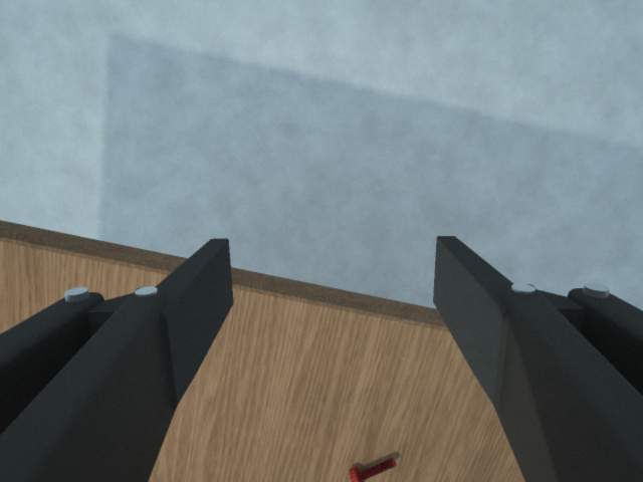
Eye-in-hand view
The straight-line distance between pixel (x=555, y=284) and the bolt at (x=371, y=470) is 85.2 centimeters.
Of pixel (x=470, y=1) and the bolt at (x=371, y=470), the lower depth value goes to the bolt at (x=371, y=470).
The z-distance from the camera to pixel (x=453, y=400) is 28.7 centimeters.
Along the camera's viewing axis, pixel (x=354, y=471) is 29.8 centimeters out.
